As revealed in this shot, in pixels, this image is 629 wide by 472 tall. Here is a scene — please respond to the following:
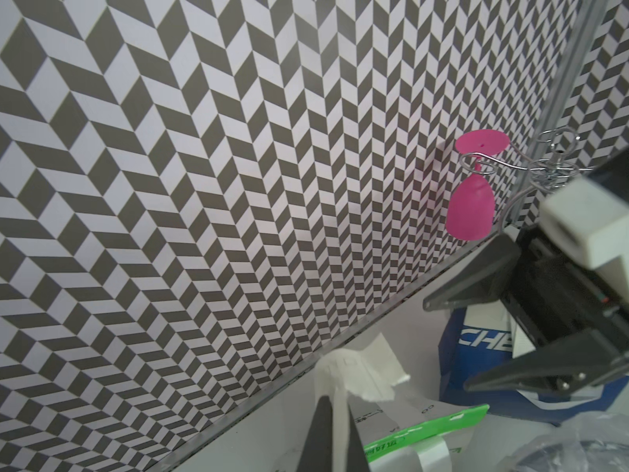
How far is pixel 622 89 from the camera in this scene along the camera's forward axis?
1.725ft

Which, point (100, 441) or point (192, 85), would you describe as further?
point (100, 441)

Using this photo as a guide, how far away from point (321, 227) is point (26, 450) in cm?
46.7

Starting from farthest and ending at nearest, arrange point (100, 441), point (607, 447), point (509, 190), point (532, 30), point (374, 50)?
point (509, 190) → point (532, 30) → point (100, 441) → point (374, 50) → point (607, 447)

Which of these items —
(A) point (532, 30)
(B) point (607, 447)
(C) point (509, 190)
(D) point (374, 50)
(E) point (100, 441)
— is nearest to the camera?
(B) point (607, 447)

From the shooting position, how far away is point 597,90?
555 mm

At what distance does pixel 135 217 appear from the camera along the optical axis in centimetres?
28.1

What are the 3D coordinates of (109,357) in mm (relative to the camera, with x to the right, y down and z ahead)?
(-259, 145, 332)

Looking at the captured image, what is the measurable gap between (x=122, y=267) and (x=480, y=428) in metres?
0.563

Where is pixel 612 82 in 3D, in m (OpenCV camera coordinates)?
(0.602, -0.293, 0.534)

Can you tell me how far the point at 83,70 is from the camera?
8.56 inches

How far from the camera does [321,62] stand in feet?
1.008

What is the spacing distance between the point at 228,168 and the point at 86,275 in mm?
182

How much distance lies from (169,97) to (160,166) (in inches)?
2.42

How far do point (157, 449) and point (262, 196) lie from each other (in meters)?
0.455

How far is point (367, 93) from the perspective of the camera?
356 mm

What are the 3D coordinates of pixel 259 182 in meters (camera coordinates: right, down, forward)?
(-0.067, -0.060, 0.334)

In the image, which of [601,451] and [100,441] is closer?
[601,451]

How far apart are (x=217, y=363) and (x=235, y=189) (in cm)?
28.5

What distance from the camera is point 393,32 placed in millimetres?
334

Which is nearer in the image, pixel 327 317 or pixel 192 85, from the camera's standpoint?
pixel 192 85

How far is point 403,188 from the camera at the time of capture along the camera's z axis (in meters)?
0.485

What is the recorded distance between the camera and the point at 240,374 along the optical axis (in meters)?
0.476
